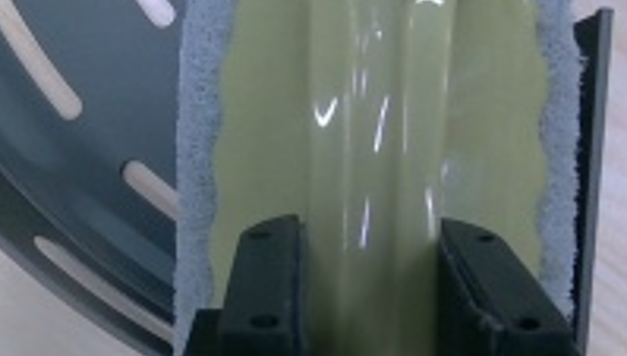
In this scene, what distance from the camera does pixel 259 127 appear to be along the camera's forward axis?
115mm

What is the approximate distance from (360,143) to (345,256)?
16 mm

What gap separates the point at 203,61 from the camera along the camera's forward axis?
0.398 feet

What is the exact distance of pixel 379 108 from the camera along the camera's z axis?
95 mm

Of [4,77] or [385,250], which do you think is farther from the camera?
[4,77]

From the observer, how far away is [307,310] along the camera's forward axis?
95mm

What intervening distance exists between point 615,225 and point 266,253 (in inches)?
6.49

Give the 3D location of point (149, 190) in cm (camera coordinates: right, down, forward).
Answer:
(-5.1, 0.4, 21.5)

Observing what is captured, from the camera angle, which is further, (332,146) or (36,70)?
(36,70)

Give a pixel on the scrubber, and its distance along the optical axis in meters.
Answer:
(370, 45), 0.095 meters

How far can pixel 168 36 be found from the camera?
211 millimetres

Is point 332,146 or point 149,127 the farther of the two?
point 149,127

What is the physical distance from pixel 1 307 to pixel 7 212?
4.4cm

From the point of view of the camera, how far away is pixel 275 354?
0.242 feet

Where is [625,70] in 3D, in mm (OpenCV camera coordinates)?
(96, -33, 216)

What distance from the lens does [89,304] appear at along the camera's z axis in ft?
0.599

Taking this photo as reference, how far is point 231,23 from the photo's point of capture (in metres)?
0.116

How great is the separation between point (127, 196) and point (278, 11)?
12.3 centimetres
